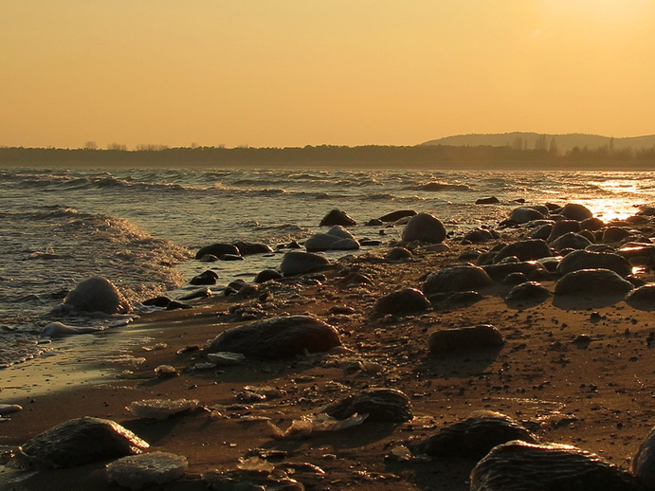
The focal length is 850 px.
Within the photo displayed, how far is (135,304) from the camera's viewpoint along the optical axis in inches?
376

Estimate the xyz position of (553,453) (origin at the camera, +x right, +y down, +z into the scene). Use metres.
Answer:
(0.89, 0.81, 3.27)

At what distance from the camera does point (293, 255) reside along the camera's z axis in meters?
11.8

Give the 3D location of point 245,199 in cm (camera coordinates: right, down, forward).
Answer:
(-271, -158, 2919)

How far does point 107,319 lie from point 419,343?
3.58 m

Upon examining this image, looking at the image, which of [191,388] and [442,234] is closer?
[191,388]

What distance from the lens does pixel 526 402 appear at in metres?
4.75

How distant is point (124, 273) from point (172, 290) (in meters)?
1.61

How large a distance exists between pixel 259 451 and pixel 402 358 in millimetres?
2089

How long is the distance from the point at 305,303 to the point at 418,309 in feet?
4.89

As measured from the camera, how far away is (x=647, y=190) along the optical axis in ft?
101

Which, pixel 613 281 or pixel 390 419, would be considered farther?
pixel 613 281

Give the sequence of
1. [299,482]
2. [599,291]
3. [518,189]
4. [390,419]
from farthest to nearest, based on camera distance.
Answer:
[518,189] > [599,291] > [390,419] > [299,482]

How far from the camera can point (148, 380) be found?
6078mm

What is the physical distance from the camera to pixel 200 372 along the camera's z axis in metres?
6.19

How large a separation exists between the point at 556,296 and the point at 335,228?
7929 mm

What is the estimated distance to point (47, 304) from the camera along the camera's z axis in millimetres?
9439

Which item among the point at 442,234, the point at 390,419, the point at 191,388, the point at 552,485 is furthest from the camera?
the point at 442,234

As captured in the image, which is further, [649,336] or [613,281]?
[613,281]

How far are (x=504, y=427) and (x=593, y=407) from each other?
0.87 m

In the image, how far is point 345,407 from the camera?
4.72 metres

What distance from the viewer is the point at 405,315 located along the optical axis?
7.91 metres

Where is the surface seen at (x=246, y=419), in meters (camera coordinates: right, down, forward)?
(-0.44, 0.99, 4.90)
